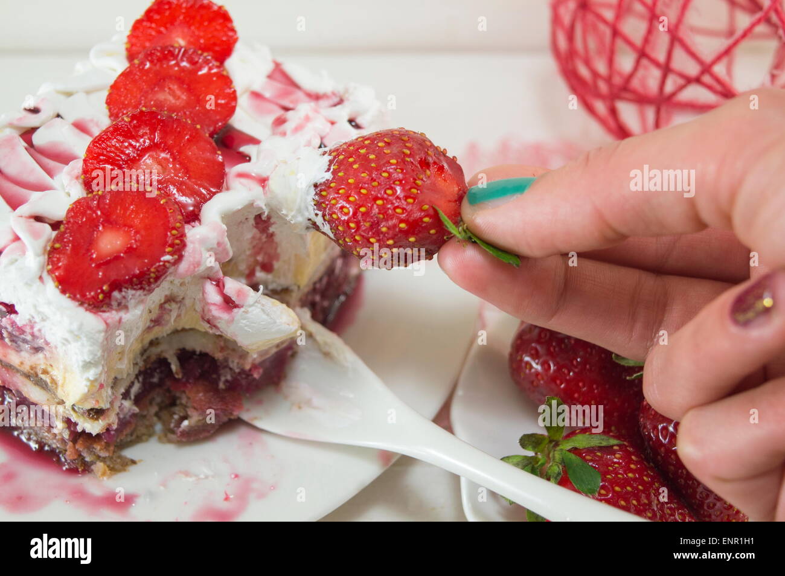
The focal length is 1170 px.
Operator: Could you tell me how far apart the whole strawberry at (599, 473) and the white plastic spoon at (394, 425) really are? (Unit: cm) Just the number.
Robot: 4.6
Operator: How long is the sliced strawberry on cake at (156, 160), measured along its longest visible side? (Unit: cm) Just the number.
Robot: 2.9
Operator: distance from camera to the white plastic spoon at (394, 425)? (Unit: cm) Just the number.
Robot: 25.7
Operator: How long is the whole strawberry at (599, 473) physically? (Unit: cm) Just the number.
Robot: 4.0
